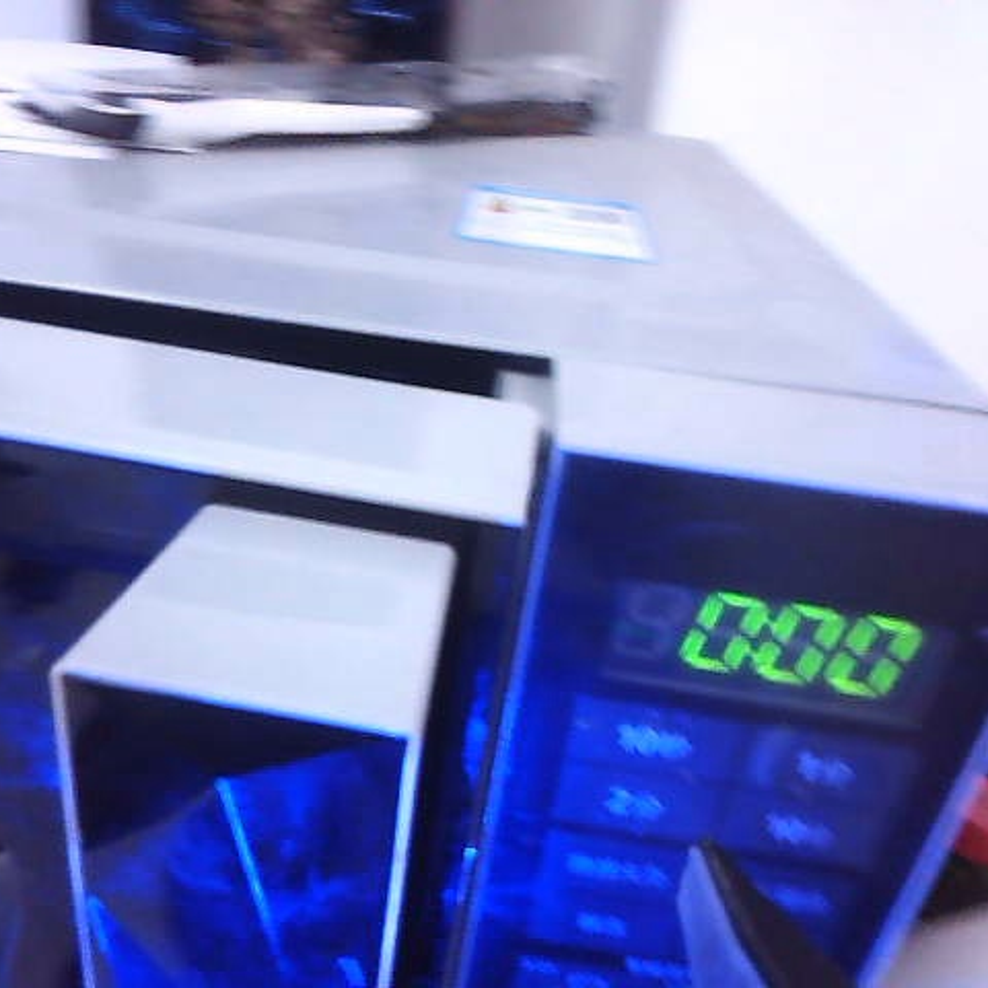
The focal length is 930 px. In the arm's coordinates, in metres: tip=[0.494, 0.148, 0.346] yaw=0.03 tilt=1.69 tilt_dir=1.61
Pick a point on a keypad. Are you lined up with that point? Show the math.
Keypad: at (696, 822)
Spot straight below the gripper: (352, 855)
Error right in the picture ≈ 0.056 m
Error up in the picture ≈ 0.053 m
Picture right, in the arm's axes = (cos(yaw), sin(yaw)) = (cos(0.03), sin(0.03)) = (1.000, 0.030)
Picture up, in the arm's axes = (-sin(yaw), cos(yaw)) = (-0.030, 1.000)
Move = error right · picture right + error up · picture up = 0.056 · (1.000, 0.030) + 0.053 · (-0.030, 1.000) = (0.054, 0.055) m
Goal = tip + move = (0.494, 0.148) + (0.054, 0.055) = (0.548, 0.203) m
Length of the move = √(0.054² + 0.055²) = 0.077 m
Lined up (within 0.02 m)? 0.077 ≥ 0.02, so no
